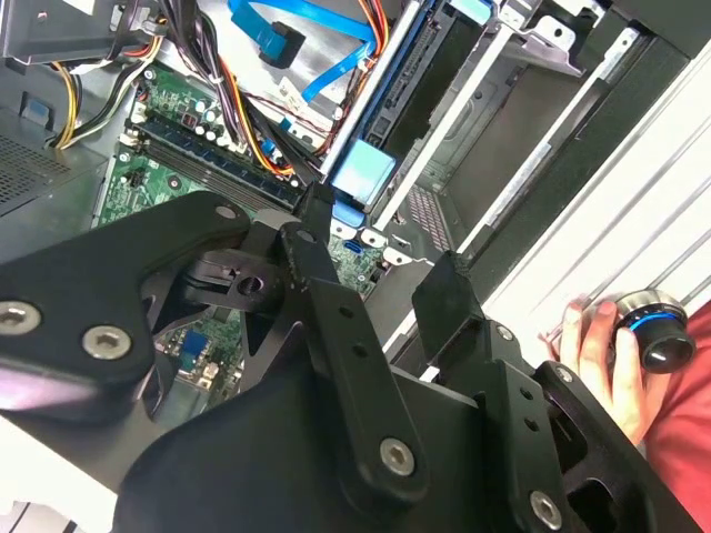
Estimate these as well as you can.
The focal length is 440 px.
What's the camera depth reading for pixel (477, 372) (cm)? Answer in JSON.
=> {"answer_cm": 10.8}
Looking at this photo, what's the depth of the red sleeve at (683, 455) (cm)? Answer in JSON.
=> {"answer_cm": 56.8}
the camera and pixel (449, 229) more than 20 cm apart? Answer in JSON.
=> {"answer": true}
How far into the scene is pixel (126, 270), counting from the camera (cm)? Answer in JSON.
=> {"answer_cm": 7.7}
